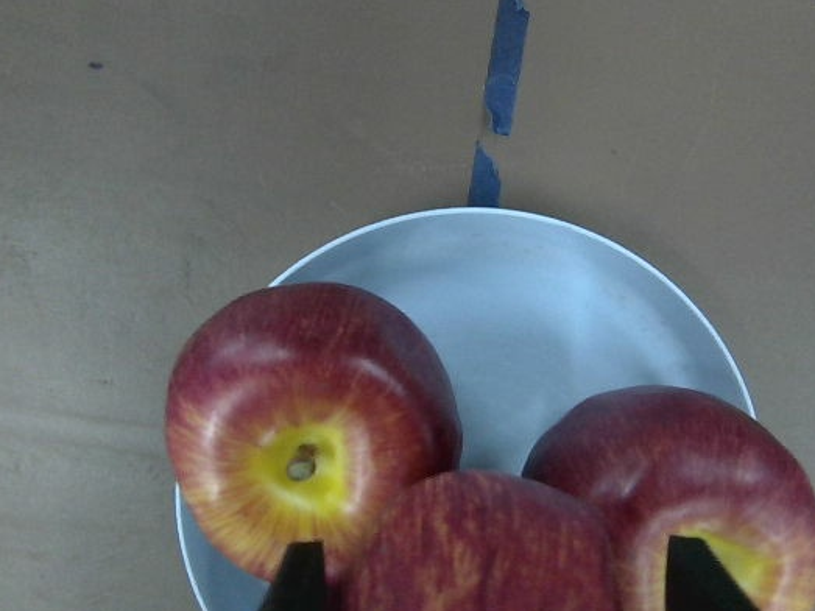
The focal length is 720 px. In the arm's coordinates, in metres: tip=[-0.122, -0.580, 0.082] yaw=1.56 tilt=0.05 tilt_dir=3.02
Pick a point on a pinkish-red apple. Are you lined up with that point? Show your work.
Pinkish-red apple: at (479, 582)
Going straight down, the gripper lands at: (492, 569)
Offset right in the picture ≈ -0.004 m
Offset up in the picture ≈ 0.014 m
Picture right, in the arm's axes = (cos(yaw), sin(yaw)) = (cos(1.56), sin(1.56)) = (0.011, 1.000)
Picture up, in the arm's axes = (-sin(yaw), cos(yaw)) = (-1.000, 0.011)
Move = offset right × picture right + offset up × picture up = -0.004 × (0.011, 1.000) + 0.014 × (-1.000, 0.011) = (-0.014, -0.004) m
Target = tip + move = (-0.122, -0.580) + (-0.014, -0.004) = (-0.136, -0.584) m
Distance to move = √((-0.014)² + (-0.004)²) = 0.015 m
Lined up (within 0.02 m)? 0.015 < 0.02, so yes
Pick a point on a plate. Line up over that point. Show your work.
Plate: at (541, 315)
Going straight down, the gripper lands at: (492, 569)
Offset right in the picture ≈ 0.022 m
Offset up in the picture ≈ 0.050 m
Picture right, in the arm's axes = (cos(yaw), sin(yaw)) = (cos(1.56), sin(1.56)) = (0.011, 1.000)
Picture up, in the arm's axes = (-sin(yaw), cos(yaw)) = (-1.000, 0.011)
Move = offset right × picture right + offset up × picture up = 0.022 × (0.011, 1.000) + 0.050 × (-1.000, 0.011) = (-0.050, 0.023) m
Target = tip + move = (-0.122, -0.580) + (-0.050, 0.023) = (-0.172, -0.557) m
Distance to move = √((-0.050)² + 0.023²) = 0.055 m
Lined up already (within 0.02 m)? 0.055 ≥ 0.02, so no
